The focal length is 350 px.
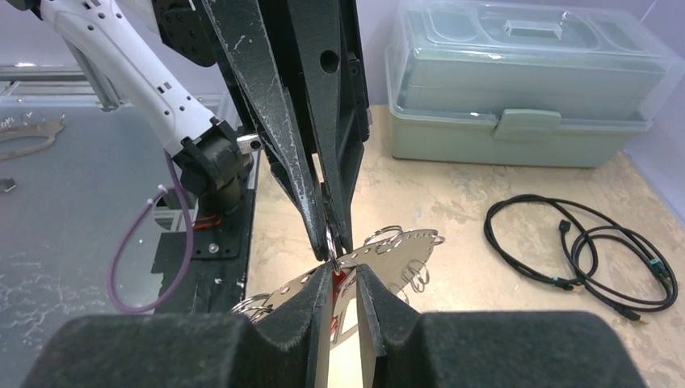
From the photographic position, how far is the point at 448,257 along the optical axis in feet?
1.711

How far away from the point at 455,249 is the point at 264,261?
11.16 inches

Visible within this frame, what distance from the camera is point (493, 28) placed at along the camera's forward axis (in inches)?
20.94

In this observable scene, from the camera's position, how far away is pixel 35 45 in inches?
30.05

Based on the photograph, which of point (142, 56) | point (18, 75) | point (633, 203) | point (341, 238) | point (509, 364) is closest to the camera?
point (509, 364)

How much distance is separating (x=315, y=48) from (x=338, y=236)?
3.12 inches

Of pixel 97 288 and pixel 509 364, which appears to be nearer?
pixel 509 364

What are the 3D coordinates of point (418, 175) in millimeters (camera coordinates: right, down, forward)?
(122, -40, 622)

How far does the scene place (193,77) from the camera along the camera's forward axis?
71.7cm

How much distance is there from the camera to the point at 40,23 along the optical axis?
72.5 centimetres

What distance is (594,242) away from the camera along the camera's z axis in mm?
551

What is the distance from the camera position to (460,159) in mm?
634

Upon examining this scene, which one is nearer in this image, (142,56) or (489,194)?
(142,56)

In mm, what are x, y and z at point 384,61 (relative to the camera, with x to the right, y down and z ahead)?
(70, -272, 697)

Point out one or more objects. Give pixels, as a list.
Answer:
- thin keyring (399, 236)
- keys (339, 280)

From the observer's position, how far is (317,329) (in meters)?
0.081

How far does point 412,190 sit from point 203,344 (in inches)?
22.87

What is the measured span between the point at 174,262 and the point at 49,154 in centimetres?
34.6
